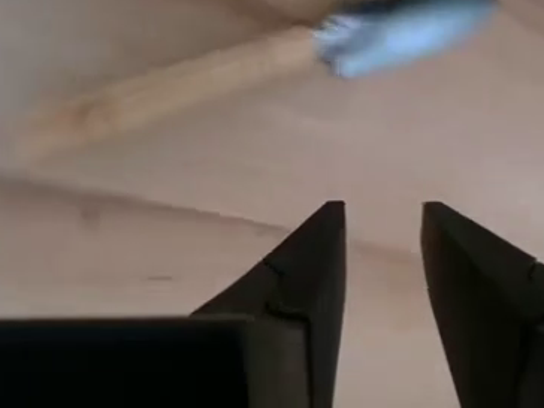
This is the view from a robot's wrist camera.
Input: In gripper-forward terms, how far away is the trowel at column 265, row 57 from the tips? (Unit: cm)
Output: 6.0
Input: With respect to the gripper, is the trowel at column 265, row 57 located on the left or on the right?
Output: left
